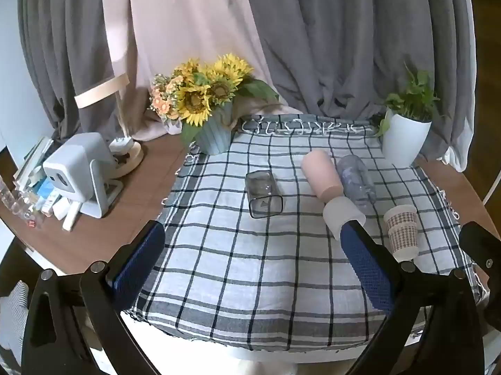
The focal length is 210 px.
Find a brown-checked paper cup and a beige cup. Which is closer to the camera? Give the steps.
Brown-checked paper cup: at (401, 219), depth ≈ 31.0 cm
Beige cup: at (317, 167), depth ≈ 45.0 cm
Compare the depths: 31.0 < 45.0
Answer: brown-checked paper cup
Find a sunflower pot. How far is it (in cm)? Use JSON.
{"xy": [213, 139], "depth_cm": 58.4}
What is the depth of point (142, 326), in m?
0.247
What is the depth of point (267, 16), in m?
0.502
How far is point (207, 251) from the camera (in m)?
0.369
